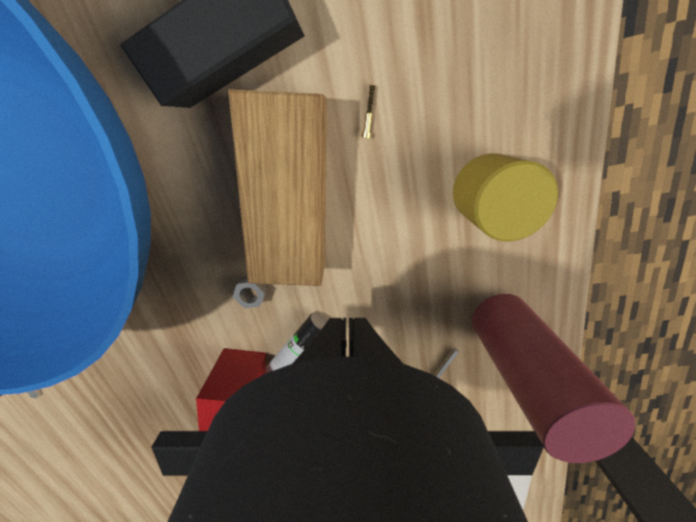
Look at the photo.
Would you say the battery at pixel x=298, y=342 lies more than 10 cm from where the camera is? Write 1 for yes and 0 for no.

1

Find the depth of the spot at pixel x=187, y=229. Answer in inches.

Approximately 6.6 in.

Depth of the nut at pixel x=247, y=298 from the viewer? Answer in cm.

Around 18.1 cm.

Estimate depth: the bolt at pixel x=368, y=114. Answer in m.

0.141 m.

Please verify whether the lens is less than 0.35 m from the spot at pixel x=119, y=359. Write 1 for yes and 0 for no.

1

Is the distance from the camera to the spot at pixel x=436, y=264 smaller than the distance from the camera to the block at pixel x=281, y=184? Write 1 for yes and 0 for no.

0

